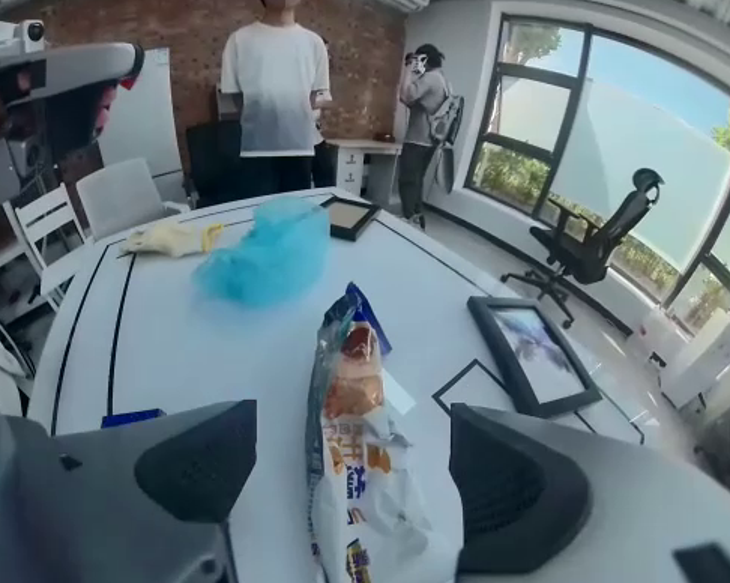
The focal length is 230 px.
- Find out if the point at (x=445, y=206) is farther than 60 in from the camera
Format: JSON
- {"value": true}
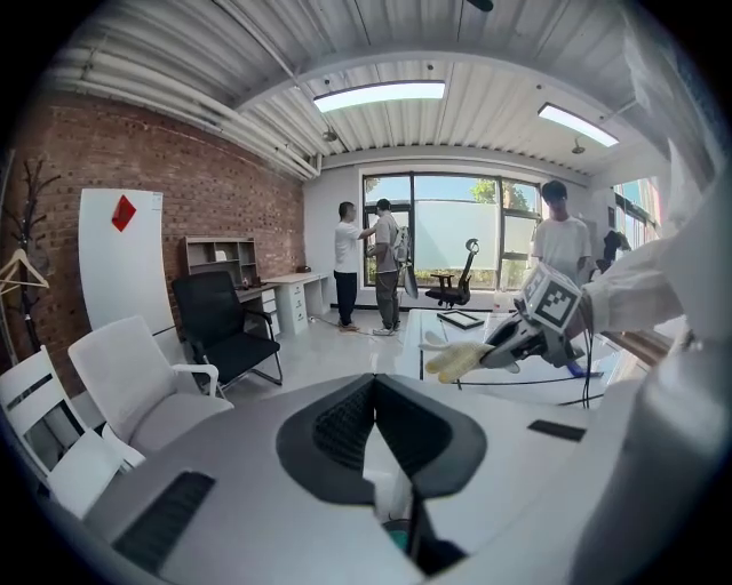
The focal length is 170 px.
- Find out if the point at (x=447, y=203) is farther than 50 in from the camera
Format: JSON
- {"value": true}
